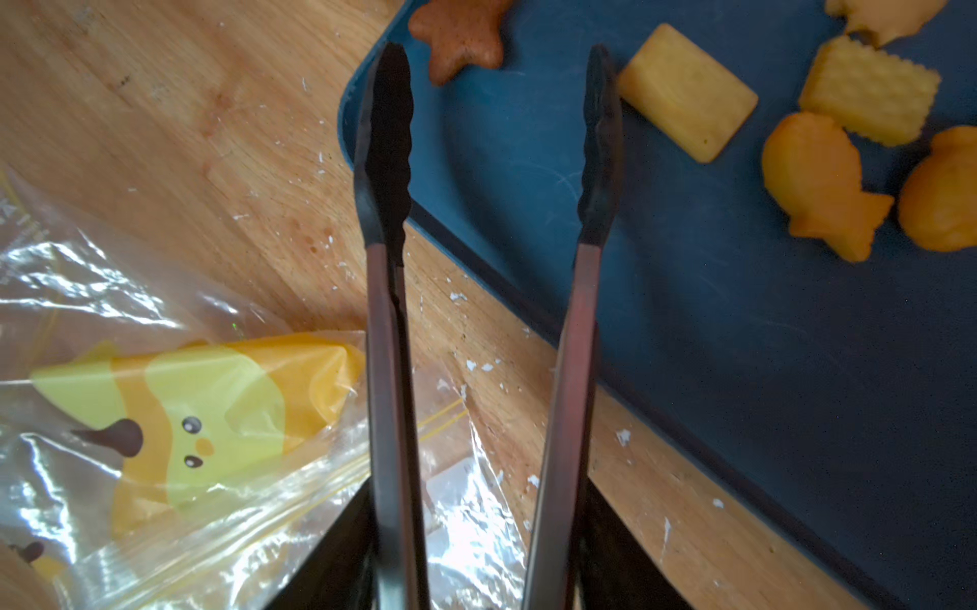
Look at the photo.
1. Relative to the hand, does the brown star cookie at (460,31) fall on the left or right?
left
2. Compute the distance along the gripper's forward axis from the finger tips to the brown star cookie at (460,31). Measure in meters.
Roughly 0.14 m ahead of the tips.
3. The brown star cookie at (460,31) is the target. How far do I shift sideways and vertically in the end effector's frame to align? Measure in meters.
It's 0.01 m left and 0.12 m up.
